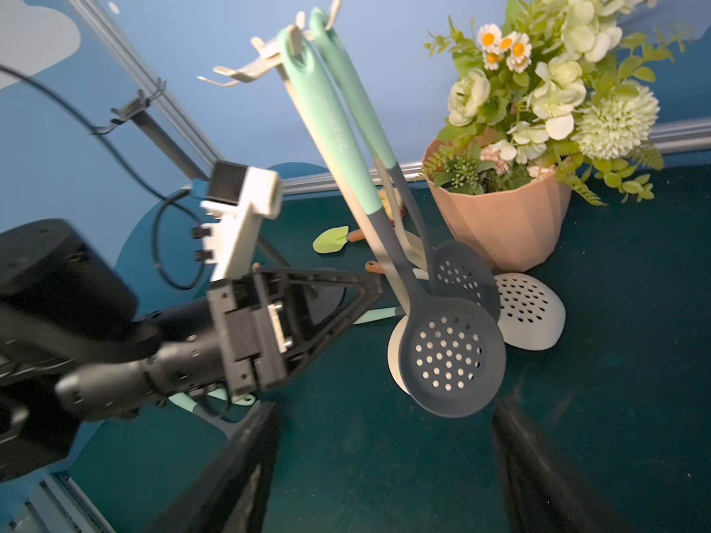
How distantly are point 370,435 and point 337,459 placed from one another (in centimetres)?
5.4

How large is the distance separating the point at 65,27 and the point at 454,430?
98.9cm

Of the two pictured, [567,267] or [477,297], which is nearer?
[477,297]

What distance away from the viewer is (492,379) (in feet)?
0.906

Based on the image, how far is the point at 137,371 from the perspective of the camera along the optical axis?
21.4cm

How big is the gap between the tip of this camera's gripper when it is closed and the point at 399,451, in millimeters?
351

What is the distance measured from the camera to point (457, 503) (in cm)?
33.9

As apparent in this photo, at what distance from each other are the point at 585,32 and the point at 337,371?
49.4 cm

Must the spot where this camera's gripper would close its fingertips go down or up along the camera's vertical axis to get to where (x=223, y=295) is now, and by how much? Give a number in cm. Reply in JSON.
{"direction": "up", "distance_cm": 2.9}

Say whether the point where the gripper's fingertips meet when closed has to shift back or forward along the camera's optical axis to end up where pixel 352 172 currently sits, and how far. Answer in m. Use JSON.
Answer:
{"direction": "forward", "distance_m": 0.102}

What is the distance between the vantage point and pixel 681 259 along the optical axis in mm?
366

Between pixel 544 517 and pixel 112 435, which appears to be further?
pixel 112 435

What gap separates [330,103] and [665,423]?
43.1 cm

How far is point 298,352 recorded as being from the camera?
0.634 ft

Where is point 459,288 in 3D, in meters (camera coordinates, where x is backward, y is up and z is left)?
(-0.318, -0.022, -0.114)

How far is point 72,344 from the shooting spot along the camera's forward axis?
0.190 meters

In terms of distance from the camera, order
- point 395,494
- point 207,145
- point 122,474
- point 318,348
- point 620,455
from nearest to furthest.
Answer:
point 318,348 → point 620,455 → point 395,494 → point 122,474 → point 207,145

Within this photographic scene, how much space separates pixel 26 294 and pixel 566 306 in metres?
0.524

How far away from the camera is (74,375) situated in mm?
208

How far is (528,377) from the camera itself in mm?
375

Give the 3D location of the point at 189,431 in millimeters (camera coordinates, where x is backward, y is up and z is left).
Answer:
(-573, -272, 294)

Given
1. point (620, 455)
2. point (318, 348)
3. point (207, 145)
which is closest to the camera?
point (318, 348)

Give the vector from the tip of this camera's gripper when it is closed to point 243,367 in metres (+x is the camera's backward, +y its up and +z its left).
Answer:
(-0.100, -0.013, 0.081)

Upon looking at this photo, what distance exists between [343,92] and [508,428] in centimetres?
19.2

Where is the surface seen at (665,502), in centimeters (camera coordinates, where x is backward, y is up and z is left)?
(-26.8, -20.4, -28.8)

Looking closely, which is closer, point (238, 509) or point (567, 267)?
point (238, 509)

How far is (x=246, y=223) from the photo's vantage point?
222 mm
